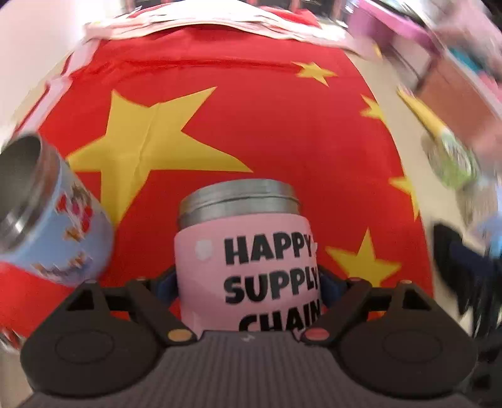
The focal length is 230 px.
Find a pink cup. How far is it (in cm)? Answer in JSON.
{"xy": [246, 266], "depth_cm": 9.6}
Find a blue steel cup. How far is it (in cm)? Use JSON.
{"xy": [56, 233], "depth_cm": 10.0}
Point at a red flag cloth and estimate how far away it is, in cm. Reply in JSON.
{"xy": [290, 108], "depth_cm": 28.5}
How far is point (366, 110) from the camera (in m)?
0.302
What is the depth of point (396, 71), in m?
0.417
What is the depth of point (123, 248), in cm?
18.1
